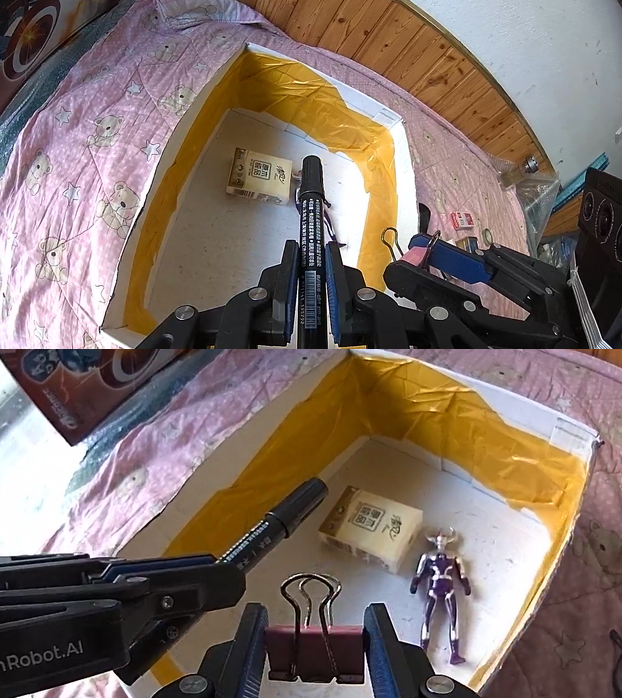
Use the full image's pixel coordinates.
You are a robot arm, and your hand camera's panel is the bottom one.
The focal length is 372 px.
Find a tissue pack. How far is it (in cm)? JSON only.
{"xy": [371, 535], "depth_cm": 30.0}
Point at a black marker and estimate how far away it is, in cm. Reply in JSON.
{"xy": [281, 524], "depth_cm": 17.4}
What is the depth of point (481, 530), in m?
0.30
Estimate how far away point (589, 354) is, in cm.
38.1
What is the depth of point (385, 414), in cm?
34.4
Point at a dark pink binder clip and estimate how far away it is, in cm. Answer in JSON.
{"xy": [317, 652], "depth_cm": 11.2}
